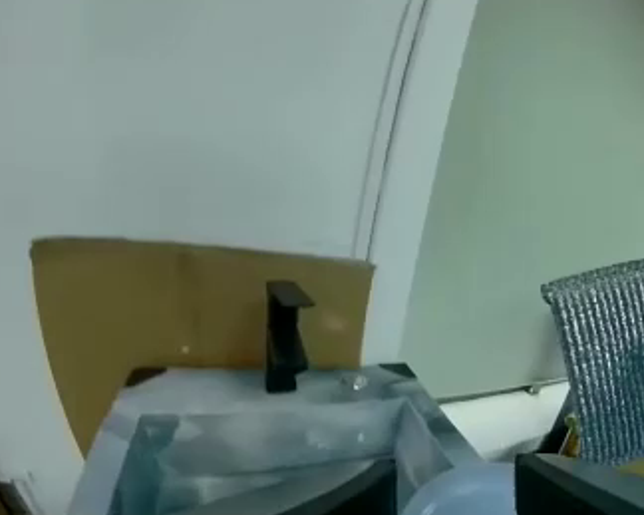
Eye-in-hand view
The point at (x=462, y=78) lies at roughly 74 centimetres from the camera.
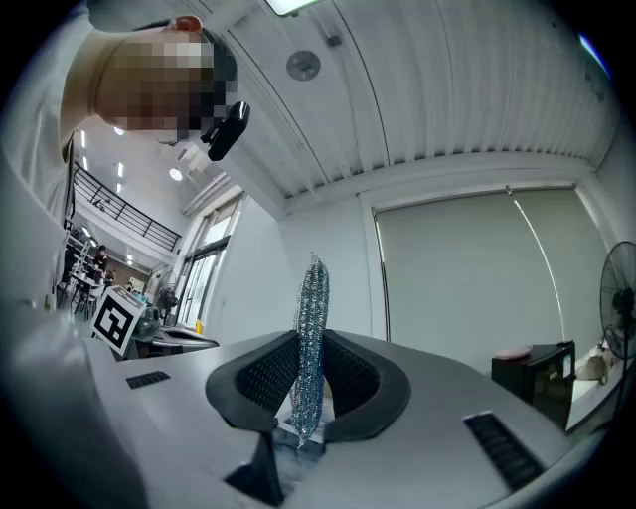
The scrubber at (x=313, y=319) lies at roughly 10 centimetres from the camera.
